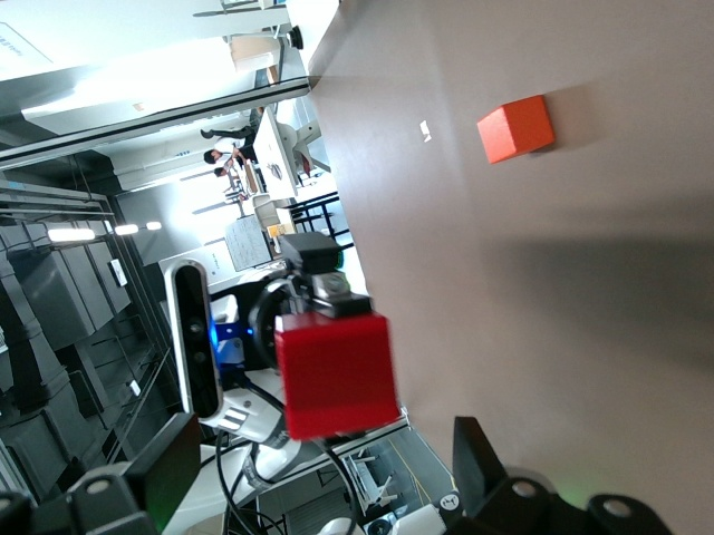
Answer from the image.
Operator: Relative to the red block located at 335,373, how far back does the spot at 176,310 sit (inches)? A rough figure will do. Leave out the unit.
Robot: 4
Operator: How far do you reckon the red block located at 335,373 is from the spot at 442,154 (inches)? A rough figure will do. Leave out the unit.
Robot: 21
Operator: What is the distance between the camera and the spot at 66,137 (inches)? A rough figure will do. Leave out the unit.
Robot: 45
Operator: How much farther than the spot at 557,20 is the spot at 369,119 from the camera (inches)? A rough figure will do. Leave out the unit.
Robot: 21
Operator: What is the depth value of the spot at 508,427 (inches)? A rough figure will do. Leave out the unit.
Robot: 30
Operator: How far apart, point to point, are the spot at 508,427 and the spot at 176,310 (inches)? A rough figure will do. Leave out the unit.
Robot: 26
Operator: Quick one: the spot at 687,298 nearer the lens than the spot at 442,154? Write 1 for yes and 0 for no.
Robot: 1
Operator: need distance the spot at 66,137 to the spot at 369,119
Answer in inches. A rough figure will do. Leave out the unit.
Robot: 33
